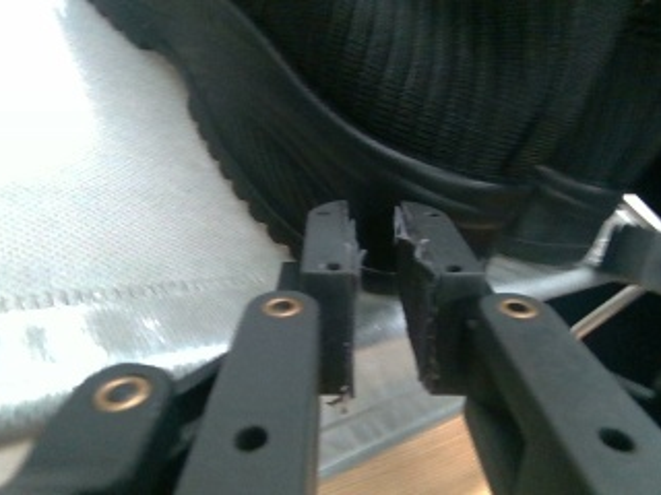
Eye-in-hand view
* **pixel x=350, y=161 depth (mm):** 140
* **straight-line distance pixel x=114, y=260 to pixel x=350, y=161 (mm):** 77
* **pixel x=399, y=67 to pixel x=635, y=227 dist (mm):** 121
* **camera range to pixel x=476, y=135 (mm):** 138
